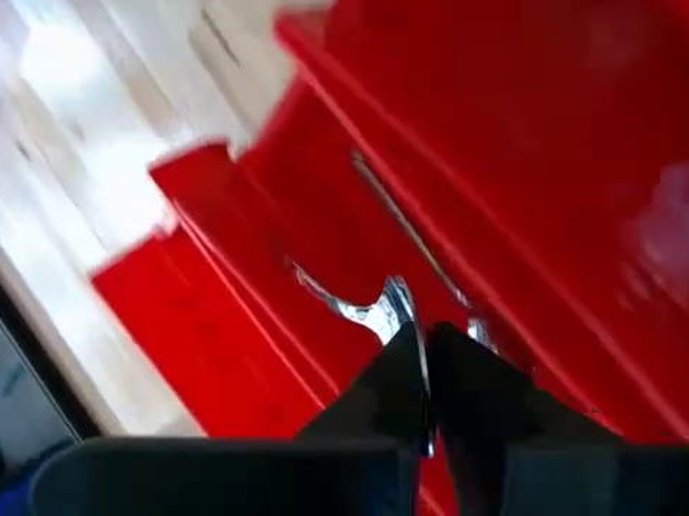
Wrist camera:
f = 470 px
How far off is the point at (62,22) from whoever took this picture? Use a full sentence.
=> The z-distance from the camera to the point at (62,22) is 39.7 centimetres.
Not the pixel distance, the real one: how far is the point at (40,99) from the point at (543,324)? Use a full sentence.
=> The point at (543,324) lies at a distance from the point at (40,99) of about 47.8 centimetres.
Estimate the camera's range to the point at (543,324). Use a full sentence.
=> Along the camera's viewing axis, the point at (543,324) is 16.0 centimetres out.
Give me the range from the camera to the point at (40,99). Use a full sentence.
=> By my estimate, the point at (40,99) is 44.6 centimetres from the camera.
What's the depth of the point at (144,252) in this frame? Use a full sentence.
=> Along the camera's viewing axis, the point at (144,252) is 32.9 centimetres out.
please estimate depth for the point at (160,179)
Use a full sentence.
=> The point at (160,179) appears at a camera distance of 24.9 centimetres.
